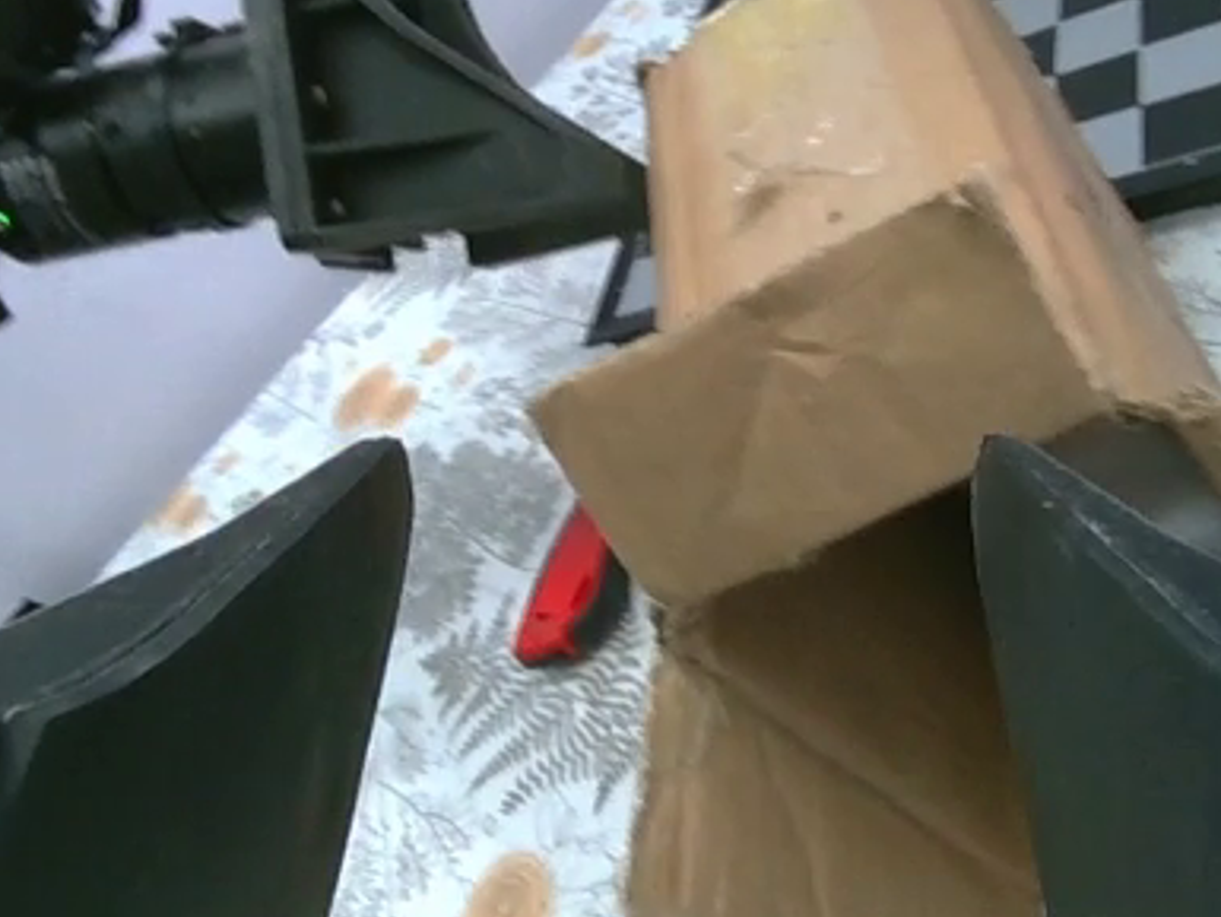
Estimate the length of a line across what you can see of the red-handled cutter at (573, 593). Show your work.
Real size ≈ 3.7 cm
Endpoints: (536, 579), (622, 613)
Apparent size = sqrt((622 - 536)^2 + (613 - 579)^2) = 92 px
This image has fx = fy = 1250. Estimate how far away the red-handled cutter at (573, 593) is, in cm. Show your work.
Depth = focal length * real size / apparent size = 1250 * 3.7 / 92 = 50.3 cm
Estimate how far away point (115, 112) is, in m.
0.349
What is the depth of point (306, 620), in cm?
10.8
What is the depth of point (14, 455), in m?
0.774
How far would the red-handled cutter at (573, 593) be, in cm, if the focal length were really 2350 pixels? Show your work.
Depth = focal length * real size / apparent size = 2350 * 3.7 / 92 = 94.5 cm
